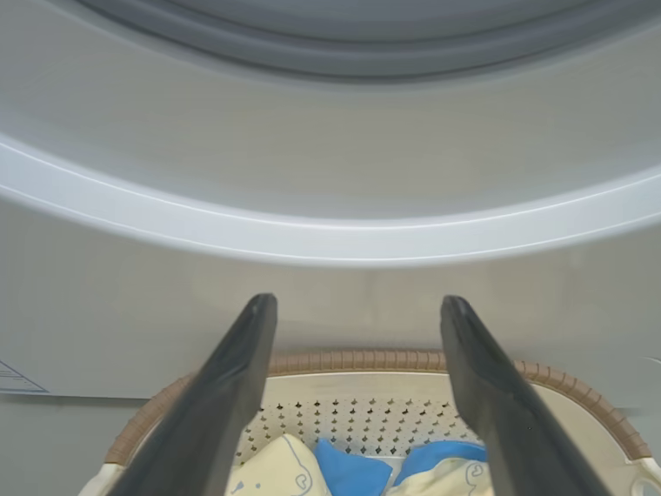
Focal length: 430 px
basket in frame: Yes
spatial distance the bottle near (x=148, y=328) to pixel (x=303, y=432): Not in this picture
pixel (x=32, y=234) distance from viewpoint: 181 millimeters
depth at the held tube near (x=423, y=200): No held tube in view
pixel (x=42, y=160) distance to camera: 170 millimeters
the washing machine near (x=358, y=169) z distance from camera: 170 millimeters
